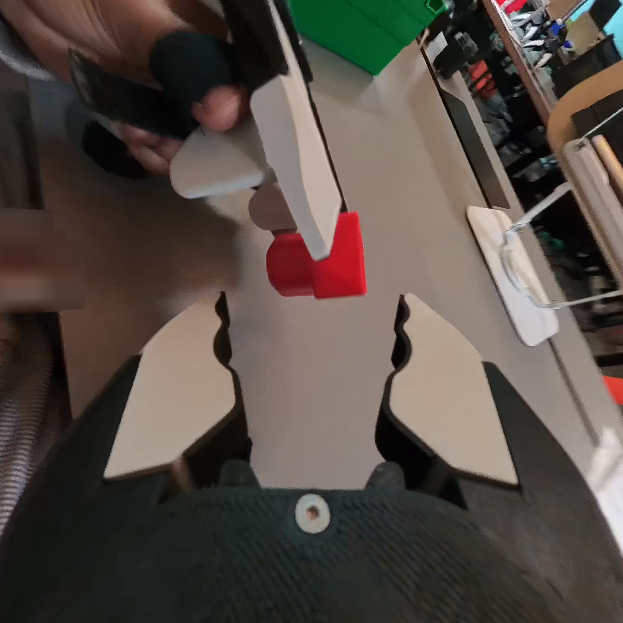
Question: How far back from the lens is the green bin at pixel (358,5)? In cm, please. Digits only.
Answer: 31.8

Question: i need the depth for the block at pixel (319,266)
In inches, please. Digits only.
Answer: 4.4

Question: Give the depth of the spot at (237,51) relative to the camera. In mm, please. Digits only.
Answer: 94

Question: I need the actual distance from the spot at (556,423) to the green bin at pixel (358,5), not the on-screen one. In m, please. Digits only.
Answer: 0.551

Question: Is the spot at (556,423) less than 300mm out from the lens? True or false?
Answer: false

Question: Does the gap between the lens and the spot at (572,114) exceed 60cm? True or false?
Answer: false

